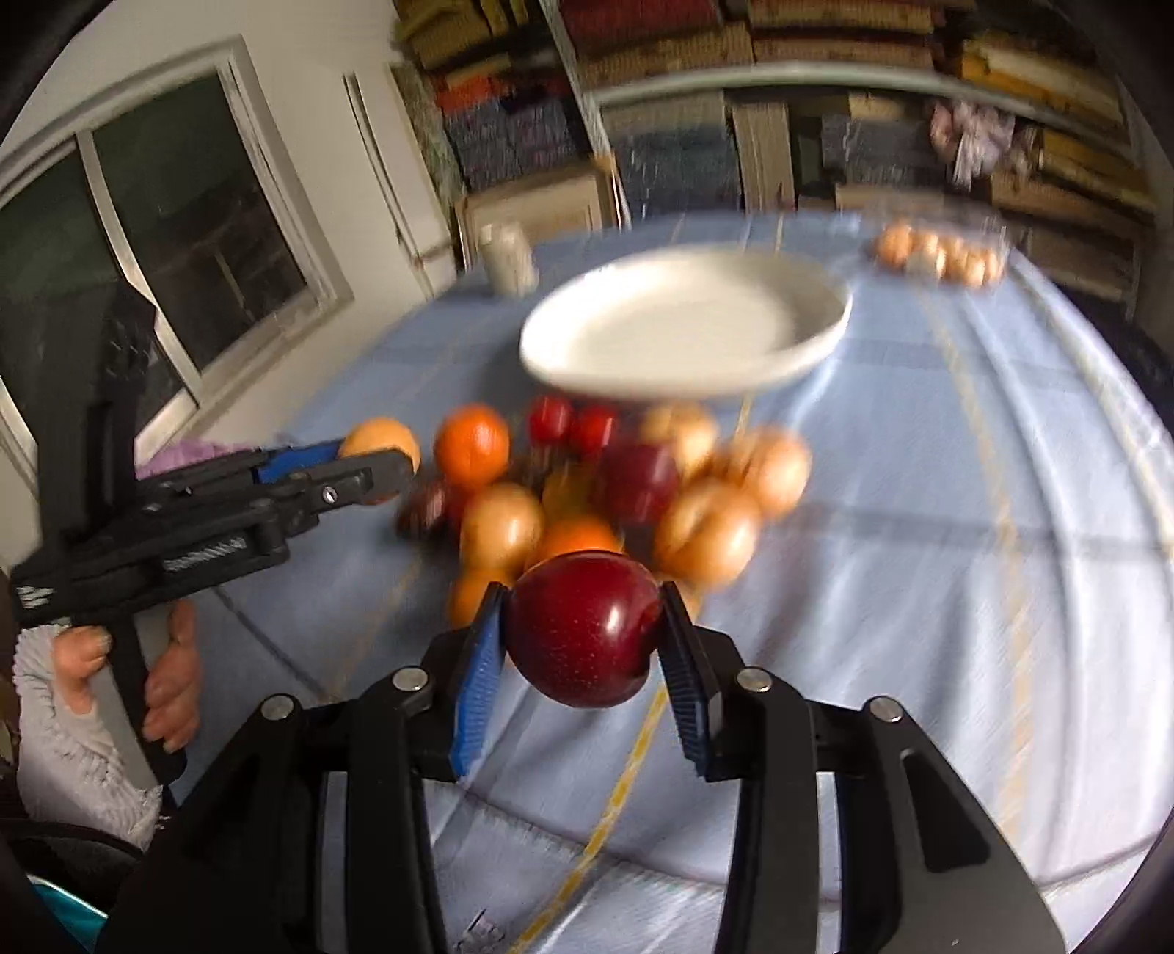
Moving the white plate seen at [698, 319] over to the small orange fruit seen at [470, 448] requires a horizontal shift in the frame to the left.
Toward the white plate seen at [698, 319], the red fruit seen at [585, 614] must move in the image in this vertical direction: up.
the depth move for the red fruit seen at [585, 614] to reach the white plate seen at [698, 319], relative to the camera, is farther
As the camera sees it, getting the small orange fruit seen at [470, 448] to the red fruit seen at [585, 614] takes a move of 6.5 cm right, 4.9 cm down and 15.8 cm back.
